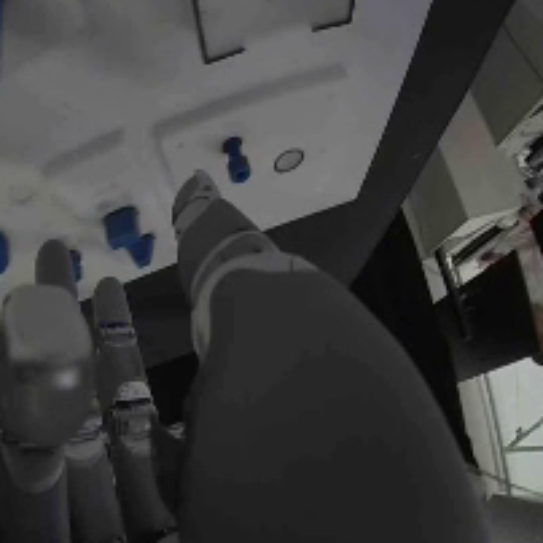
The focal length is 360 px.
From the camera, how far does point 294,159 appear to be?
0.254 meters

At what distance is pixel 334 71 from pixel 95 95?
12.8 centimetres

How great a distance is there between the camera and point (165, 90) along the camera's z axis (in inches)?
6.58

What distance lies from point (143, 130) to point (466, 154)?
1658 millimetres

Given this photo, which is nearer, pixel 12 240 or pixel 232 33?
pixel 232 33

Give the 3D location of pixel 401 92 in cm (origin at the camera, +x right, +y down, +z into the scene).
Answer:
(9.5, -10.1, 24.6)

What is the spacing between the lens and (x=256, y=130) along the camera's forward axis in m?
0.212

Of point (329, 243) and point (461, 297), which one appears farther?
point (461, 297)

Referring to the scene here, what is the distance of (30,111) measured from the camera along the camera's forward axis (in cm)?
13.4

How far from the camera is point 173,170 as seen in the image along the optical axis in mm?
212

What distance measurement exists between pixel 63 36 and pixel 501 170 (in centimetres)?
190.0

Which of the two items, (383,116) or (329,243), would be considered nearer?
(383,116)

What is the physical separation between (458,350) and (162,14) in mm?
1855

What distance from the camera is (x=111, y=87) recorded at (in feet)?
0.492

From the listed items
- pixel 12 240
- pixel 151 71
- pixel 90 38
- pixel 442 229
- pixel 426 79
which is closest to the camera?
pixel 90 38

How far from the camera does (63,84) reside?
0.134 m

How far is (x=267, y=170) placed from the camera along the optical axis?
255 mm

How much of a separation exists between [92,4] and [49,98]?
0.042 metres

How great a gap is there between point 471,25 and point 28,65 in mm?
253

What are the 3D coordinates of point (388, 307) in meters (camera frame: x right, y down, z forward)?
(0.493, 0.112, 1.509)

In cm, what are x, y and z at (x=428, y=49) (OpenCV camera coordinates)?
(10.5, -11.5, 21.7)

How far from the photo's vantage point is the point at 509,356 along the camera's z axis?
1.456 m

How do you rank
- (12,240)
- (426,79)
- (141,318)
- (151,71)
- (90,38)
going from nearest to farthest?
1. (90,38)
2. (151,71)
3. (12,240)
4. (426,79)
5. (141,318)
